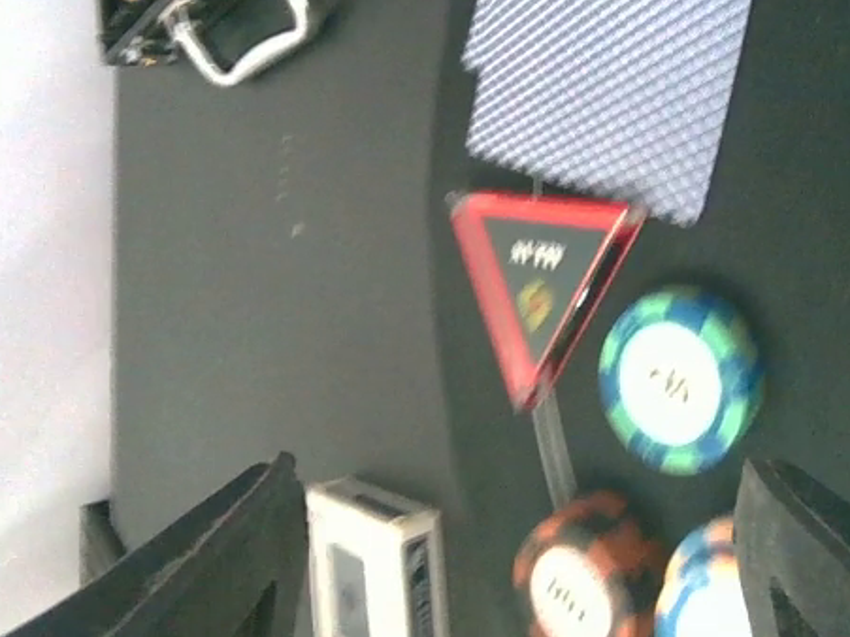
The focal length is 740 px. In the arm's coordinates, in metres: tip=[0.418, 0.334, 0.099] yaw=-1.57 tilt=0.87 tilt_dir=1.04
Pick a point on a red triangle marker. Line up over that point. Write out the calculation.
Red triangle marker: pixel (536, 279)
Going straight down, the gripper lands at: (820, 378)
Gap right in the image ≈ -0.079 m
Gap up in the image ≈ 0.016 m
Image right, in the arm's axes = (cos(yaw), sin(yaw)) = (cos(-1.57), sin(-1.57)) = (0.001, -1.000)
Image up, in the arm's axes = (-sin(yaw), cos(yaw)) = (1.000, 0.001)
Move = gap right × image right + gap up × image up = -0.079 × (0.001, -1.000) + 0.016 × (1.000, 0.001) = (0.016, 0.079) m
Goal = tip + move = (0.418, 0.334) + (0.016, 0.079) = (0.434, 0.413) m
Distance to move = √(0.016² + 0.079²) = 0.081 m
Lined up before moving (within 0.02 m)? 0.081 ≥ 0.02, so no
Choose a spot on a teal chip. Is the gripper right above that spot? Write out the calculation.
Teal chip: pixel (681, 375)
Going straight down, the gripper lands at: (820, 378)
Gap right in the image ≈ -0.028 m
Gap up in the image ≈ -0.002 m
Image right, in the arm's axes = (cos(yaw), sin(yaw)) = (cos(-1.57), sin(-1.57)) = (0.001, -1.000)
Image up, in the arm's axes = (-sin(yaw), cos(yaw)) = (1.000, 0.001)
Move = gap right × image right + gap up × image up = -0.028 × (0.001, -1.000) + (-0.002) × (1.000, 0.001) = (-0.002, 0.028) m
Goal = tip + move = (0.418, 0.334) + (-0.002, 0.028) = (0.416, 0.362) m
Distance to move = √((-0.002)² + 0.028²) = 0.028 m
Lined up (within 0.02 m)? 0.028 ≥ 0.02, so no
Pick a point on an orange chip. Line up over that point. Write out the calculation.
Orange chip: pixel (579, 581)
Going straight down, the gripper lands at: (820, 378)
Gap right in the image ≈ -0.054 m
Gap up in the image ≈ -0.059 m
Image right, in the arm's axes = (cos(yaw), sin(yaw)) = (cos(-1.57), sin(-1.57)) = (0.001, -1.000)
Image up, in the arm's axes = (-sin(yaw), cos(yaw)) = (1.000, 0.001)
Move = gap right × image right + gap up × image up = -0.054 × (0.001, -1.000) + (-0.059) × (1.000, 0.001) = (-0.059, 0.054) m
Goal = tip + move = (0.418, 0.334) + (-0.059, 0.054) = (0.359, 0.388) m
Distance to move = √((-0.059)² + 0.054²) = 0.080 m
Lined up before moving (within 0.02 m)? 0.080 ≥ 0.02, so no
